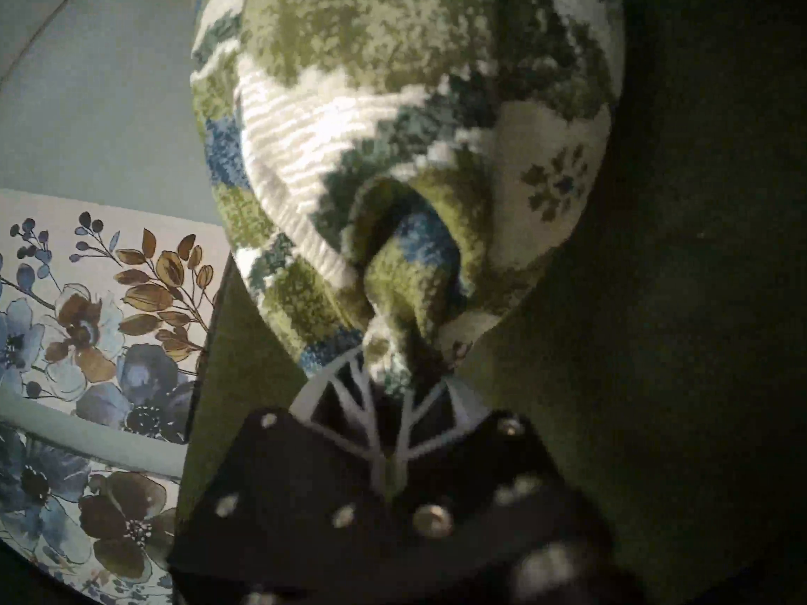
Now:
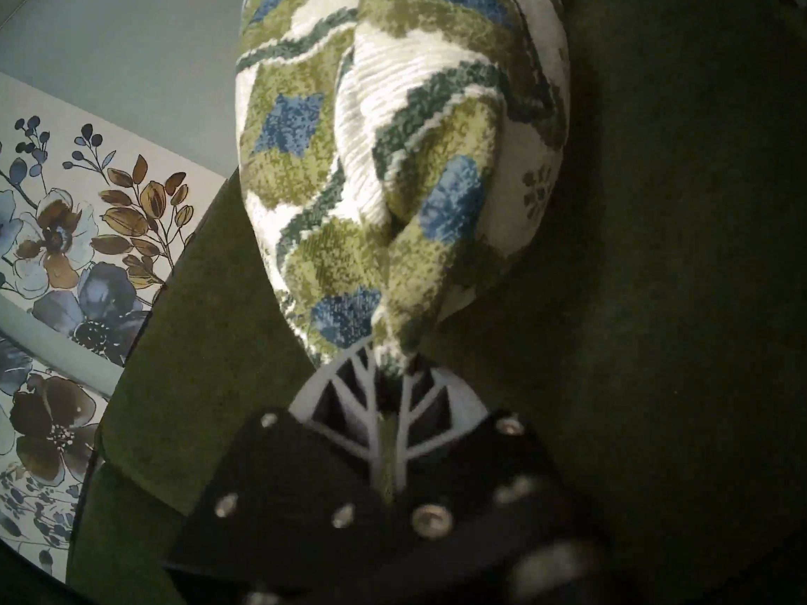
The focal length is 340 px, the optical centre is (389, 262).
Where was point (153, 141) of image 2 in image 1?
[154, 211]
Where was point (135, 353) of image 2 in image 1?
[195, 426]
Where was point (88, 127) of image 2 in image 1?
[85, 215]
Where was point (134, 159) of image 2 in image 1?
[140, 234]
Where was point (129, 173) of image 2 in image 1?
[139, 249]
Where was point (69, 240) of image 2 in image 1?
[96, 331]
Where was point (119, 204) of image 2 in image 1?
[137, 283]
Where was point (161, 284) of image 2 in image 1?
[200, 350]
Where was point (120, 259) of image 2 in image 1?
[153, 336]
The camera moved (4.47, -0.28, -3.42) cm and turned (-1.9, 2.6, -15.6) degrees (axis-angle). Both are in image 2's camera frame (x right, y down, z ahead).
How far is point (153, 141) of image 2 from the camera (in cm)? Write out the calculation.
In image 1: (154, 211)
Lens distortion: too large to triangulate
Depth by eye ≈ 98.4 cm
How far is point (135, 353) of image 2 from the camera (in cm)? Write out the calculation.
In image 1: (195, 426)
Lens distortion: too large to triangulate
Depth by eye ≈ 56.8 cm
